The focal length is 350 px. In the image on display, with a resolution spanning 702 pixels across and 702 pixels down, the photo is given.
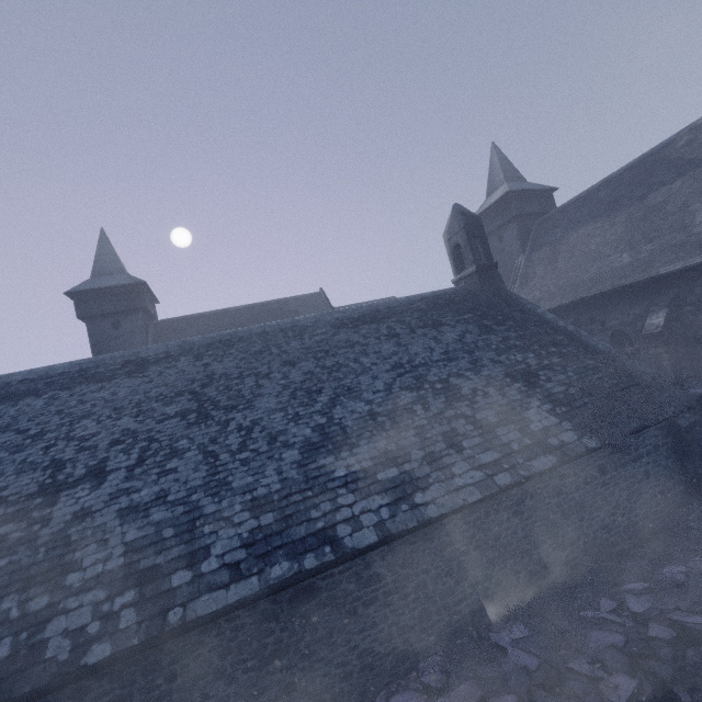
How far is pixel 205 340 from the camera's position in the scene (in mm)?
12969

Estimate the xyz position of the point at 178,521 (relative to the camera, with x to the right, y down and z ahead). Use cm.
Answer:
(-370, 365, 752)

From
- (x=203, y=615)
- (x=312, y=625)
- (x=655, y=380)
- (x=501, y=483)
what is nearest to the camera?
(x=203, y=615)

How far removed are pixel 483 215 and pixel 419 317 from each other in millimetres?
15709

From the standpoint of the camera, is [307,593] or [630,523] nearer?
[307,593]

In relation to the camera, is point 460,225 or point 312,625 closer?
point 312,625

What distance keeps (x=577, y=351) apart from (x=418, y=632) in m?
10.5

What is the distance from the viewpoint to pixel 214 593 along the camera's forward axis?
6.46m

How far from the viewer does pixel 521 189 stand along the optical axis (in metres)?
23.2

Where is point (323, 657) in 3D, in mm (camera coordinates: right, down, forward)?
(-544, 5964, 6828)

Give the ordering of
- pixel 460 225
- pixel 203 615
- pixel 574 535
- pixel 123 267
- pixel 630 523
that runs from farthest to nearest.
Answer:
1. pixel 123 267
2. pixel 460 225
3. pixel 630 523
4. pixel 574 535
5. pixel 203 615

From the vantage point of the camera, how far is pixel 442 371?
11.7 m

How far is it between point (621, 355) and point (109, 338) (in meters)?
26.2

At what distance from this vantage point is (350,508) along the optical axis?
7.85 m

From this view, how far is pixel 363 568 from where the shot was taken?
7.30 m

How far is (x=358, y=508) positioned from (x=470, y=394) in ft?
16.8

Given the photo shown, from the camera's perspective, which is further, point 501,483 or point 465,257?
point 465,257

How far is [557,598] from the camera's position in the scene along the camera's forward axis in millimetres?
7934

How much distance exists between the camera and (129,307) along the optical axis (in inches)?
877

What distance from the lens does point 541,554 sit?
28.3 ft

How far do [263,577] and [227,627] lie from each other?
3.26ft

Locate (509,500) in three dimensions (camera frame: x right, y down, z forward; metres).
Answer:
(3.87, 3.65, 8.56)

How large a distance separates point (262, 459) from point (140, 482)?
2.80m
